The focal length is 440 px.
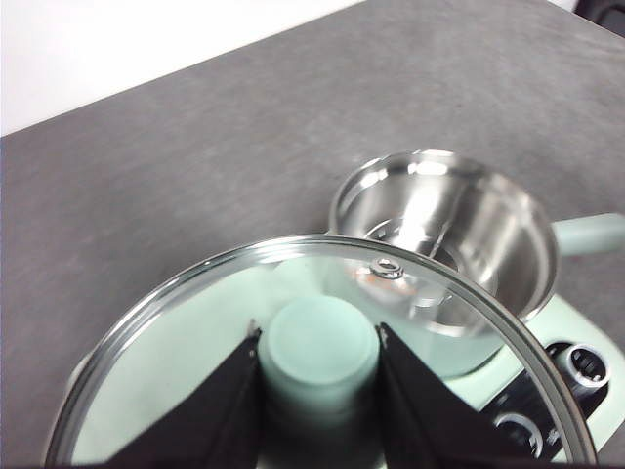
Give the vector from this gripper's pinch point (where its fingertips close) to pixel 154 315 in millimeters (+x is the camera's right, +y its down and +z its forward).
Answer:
(-62, 0, 40)

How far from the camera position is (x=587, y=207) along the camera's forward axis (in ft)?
1.701

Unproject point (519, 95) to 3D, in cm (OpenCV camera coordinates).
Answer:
(28.5, -20.0, 63.9)

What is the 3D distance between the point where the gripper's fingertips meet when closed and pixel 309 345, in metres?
0.017

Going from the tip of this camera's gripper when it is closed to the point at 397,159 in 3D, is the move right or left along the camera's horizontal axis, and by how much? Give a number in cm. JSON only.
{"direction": "right", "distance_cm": 5.9}

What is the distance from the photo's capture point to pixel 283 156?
53.9 cm

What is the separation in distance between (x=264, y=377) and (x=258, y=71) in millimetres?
602

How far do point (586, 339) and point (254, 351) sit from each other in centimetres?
34.5

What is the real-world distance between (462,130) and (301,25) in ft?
1.048

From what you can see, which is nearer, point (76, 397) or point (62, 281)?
point (76, 397)

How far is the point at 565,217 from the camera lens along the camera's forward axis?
0.509 meters

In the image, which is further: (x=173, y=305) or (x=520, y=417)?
(x=520, y=417)

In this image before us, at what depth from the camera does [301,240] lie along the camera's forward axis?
18.8 centimetres

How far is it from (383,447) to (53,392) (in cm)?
35.9

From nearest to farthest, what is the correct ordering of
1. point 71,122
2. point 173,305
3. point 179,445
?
point 179,445, point 173,305, point 71,122

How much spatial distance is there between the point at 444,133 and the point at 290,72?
0.235m

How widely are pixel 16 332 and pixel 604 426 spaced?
0.478 metres

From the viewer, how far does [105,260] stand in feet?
1.439

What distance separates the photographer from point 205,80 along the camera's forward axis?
61.6 centimetres

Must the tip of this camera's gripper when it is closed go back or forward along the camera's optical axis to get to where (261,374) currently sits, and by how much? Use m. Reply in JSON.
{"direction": "back", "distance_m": 0.023}

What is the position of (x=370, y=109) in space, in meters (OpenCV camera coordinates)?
(0.068, -0.169, 0.600)

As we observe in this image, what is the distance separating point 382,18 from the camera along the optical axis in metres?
0.740

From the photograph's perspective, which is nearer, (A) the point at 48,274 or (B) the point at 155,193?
(A) the point at 48,274

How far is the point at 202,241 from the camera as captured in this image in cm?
45.8

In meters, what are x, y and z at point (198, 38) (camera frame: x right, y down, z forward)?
(-0.167, -0.271, 0.616)

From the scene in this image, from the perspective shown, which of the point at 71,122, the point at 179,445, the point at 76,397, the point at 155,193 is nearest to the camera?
the point at 179,445

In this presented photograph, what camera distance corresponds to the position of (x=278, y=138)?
55.8cm
